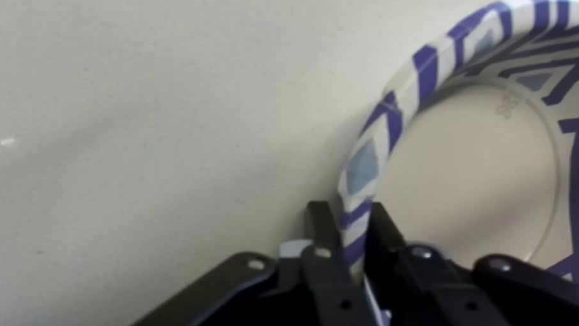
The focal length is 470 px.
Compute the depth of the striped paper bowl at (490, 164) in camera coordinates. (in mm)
199

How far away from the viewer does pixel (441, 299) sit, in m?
0.100

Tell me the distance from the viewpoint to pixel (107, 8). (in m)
0.141

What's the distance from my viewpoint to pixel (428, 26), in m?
0.182

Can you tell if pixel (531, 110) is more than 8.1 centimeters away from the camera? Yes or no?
Yes

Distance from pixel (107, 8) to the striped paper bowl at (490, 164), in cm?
15.7

